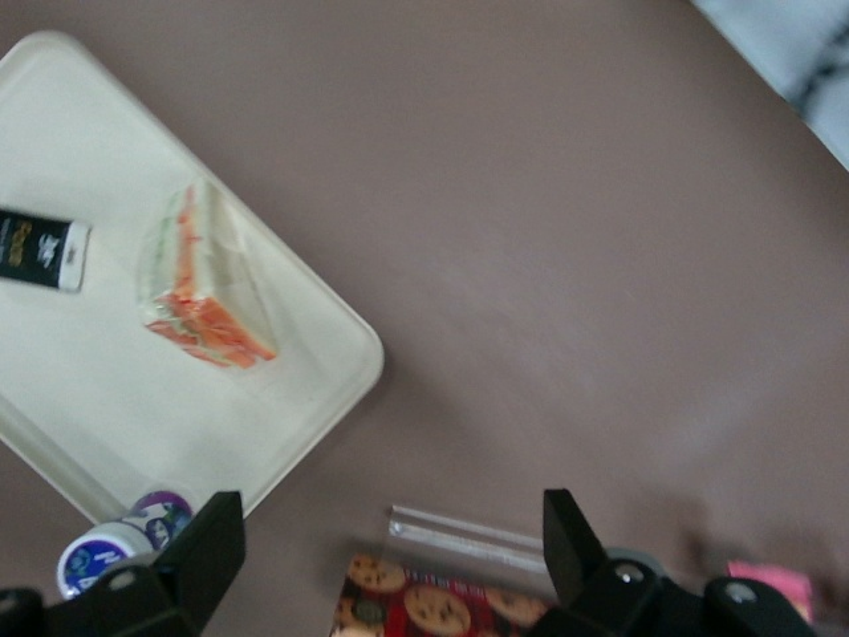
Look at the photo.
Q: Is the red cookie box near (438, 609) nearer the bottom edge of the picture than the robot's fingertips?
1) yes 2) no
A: 1
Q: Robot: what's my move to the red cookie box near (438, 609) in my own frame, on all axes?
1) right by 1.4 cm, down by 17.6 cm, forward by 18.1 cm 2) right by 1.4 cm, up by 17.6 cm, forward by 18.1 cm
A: 1
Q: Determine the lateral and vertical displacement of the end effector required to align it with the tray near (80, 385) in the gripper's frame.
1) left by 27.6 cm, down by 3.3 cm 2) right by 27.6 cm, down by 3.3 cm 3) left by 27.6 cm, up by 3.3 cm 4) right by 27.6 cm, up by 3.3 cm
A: 1
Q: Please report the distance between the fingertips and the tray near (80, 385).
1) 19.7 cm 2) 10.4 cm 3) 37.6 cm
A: 3
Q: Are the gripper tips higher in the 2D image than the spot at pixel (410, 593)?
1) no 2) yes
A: 2
